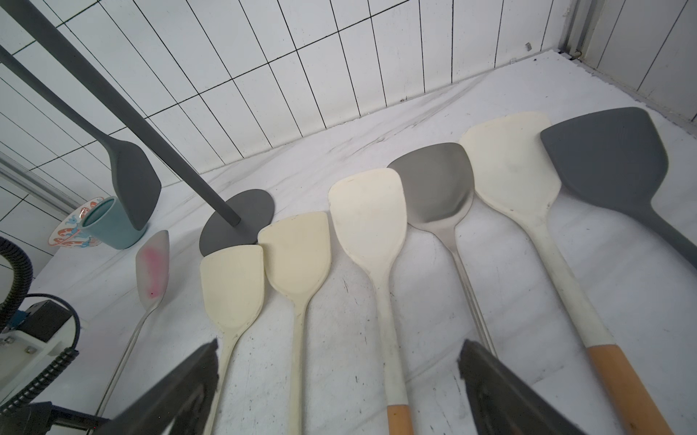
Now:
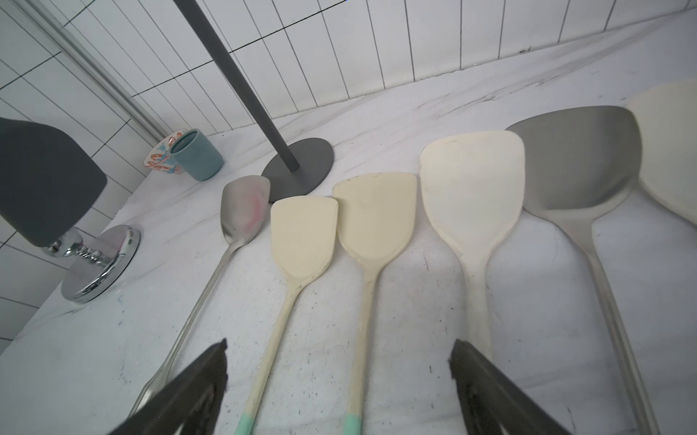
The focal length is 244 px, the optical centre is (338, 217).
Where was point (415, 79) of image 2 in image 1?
[326, 127]
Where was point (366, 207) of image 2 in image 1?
[289, 247]
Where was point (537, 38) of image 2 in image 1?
[409, 91]
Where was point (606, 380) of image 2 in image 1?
hidden
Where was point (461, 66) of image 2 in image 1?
[360, 115]
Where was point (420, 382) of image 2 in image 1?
[349, 393]
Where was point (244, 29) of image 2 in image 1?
[158, 97]
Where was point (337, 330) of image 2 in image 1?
[275, 368]
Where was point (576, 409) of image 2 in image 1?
[458, 375]
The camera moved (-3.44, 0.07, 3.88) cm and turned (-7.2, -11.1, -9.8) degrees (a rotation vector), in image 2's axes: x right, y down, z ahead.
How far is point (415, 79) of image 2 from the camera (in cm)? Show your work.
Same point in image 1: (326, 127)
Lens distortion: small, but non-square pixels can throw off triangulation
Estimated depth ≈ 45.9 cm
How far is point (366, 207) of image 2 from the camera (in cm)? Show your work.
Same point in image 1: (289, 247)
Lens distortion: small
With the camera's turn undone = (289, 247) rotated by (7.2, 11.1, 9.8) degrees = (335, 211)
Disparity in x = 335 − 366 = -31 px
Pixels from centre = 335 − 338 = -3 px
Depth = (focal length × move right − pixels from centre × move ahead) ÷ disparity = (244 × (-3.44) − (-3) × 3.88) ÷ (-31) = (-839.36 − (-11.64)) ÷ (-31) = -827.72 ÷ (-31) = 26.7 cm
